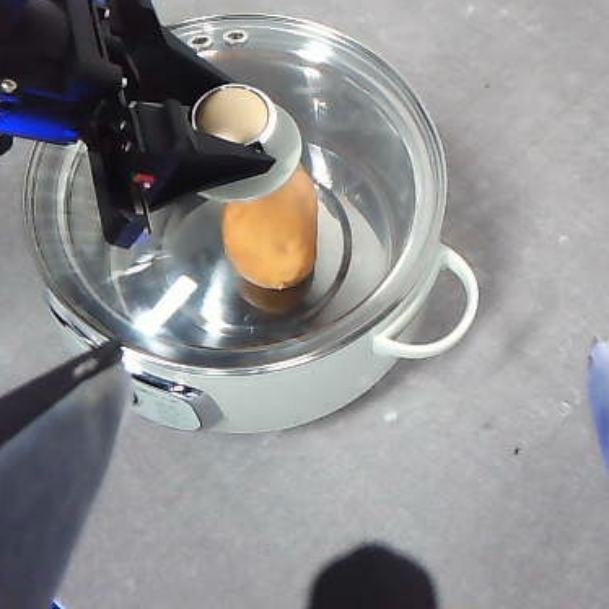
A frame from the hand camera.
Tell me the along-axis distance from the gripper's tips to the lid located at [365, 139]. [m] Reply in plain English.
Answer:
The approach depth from the fingertips to the lid located at [365, 139] is about 0.360 meters.
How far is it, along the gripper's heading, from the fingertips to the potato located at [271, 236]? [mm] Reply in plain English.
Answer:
The along-axis distance from the fingertips to the potato located at [271, 236] works out to 296 millimeters.
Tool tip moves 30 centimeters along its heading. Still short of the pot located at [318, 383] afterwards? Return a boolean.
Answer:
False
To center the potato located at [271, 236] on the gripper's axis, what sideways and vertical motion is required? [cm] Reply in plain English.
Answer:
The in-plane displacement from the gripper axis to the potato located at [271, 236] amounts to 5.4 centimeters to the left and 10.1 centimeters down.
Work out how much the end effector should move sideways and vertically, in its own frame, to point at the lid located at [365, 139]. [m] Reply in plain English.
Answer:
The sideways and vertical offset from the gripper's axis to the lid located at [365, 139] is 0.004 meters to the right and 0.057 meters down.
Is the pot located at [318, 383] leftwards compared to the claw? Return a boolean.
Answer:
True
